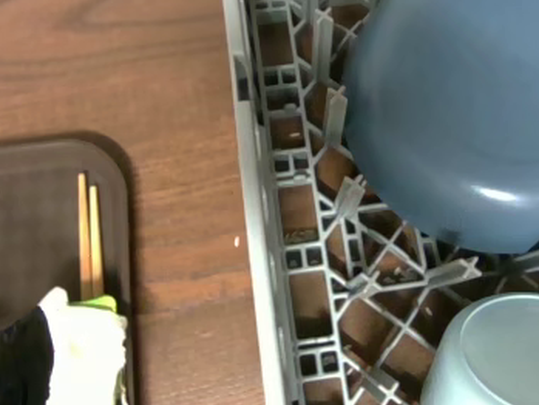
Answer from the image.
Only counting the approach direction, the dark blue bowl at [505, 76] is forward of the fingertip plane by 20.5 centimetres.
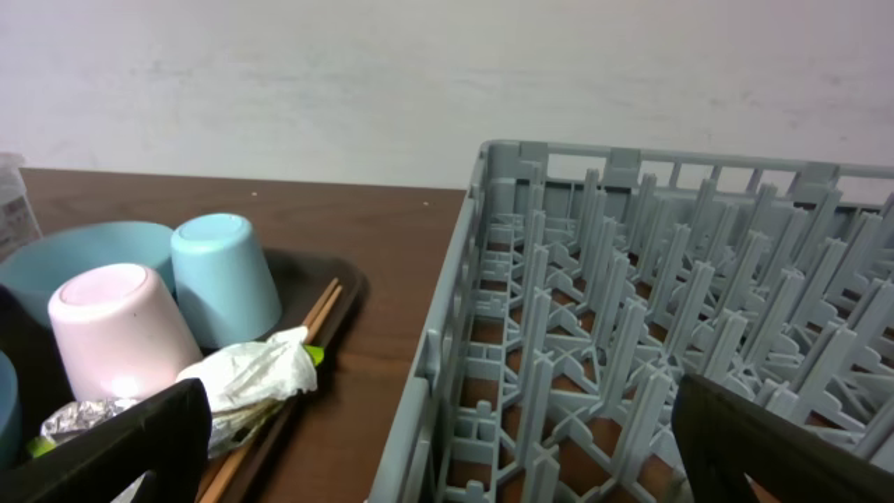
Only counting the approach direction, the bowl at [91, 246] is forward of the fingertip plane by 28.0 centimetres.
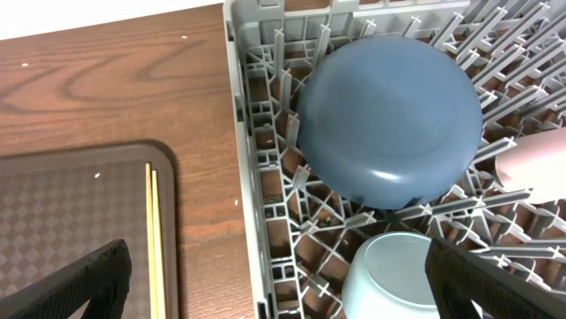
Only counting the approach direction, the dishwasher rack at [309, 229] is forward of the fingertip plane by 19.3 centimetres.
